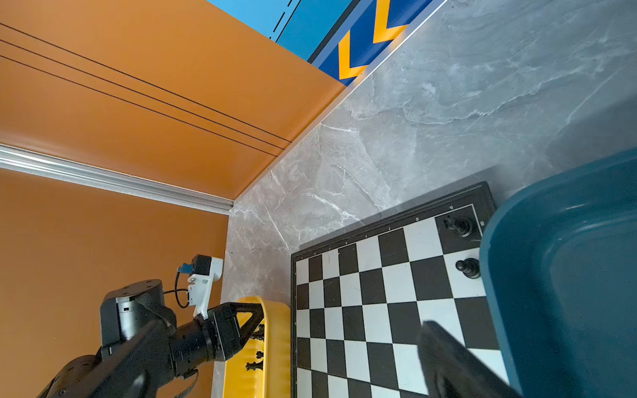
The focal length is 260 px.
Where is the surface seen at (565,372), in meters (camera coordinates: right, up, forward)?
(0.156, -0.103, 0.189)

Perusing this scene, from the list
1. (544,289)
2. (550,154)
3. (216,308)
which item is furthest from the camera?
(216,308)

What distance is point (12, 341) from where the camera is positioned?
1.734 feet

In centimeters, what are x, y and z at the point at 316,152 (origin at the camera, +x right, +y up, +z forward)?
(-0.8, 8.8, 51.1)

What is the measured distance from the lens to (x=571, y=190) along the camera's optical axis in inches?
6.78

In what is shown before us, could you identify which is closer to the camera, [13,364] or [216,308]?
[216,308]

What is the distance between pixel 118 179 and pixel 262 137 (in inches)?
18.50

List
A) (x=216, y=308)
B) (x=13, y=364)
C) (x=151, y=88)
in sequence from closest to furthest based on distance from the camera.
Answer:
(x=216, y=308) < (x=151, y=88) < (x=13, y=364)

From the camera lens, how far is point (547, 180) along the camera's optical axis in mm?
171

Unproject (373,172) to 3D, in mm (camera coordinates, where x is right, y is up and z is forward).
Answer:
(76, 37, 379)

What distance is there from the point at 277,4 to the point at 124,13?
0.764ft

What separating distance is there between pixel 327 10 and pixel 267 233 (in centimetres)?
43.2

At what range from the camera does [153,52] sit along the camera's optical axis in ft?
1.337

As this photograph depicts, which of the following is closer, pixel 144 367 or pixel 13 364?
pixel 144 367

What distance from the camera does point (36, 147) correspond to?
583mm

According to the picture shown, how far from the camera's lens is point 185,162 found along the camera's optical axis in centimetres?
68.5

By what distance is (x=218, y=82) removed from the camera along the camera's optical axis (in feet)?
1.552

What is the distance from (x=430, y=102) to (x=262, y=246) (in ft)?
1.500

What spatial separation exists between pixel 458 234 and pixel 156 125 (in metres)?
0.619

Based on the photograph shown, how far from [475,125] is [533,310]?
165mm

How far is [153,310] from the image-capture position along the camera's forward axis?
0.312 metres

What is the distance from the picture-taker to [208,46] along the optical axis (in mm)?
409

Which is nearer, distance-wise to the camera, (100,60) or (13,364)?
(100,60)
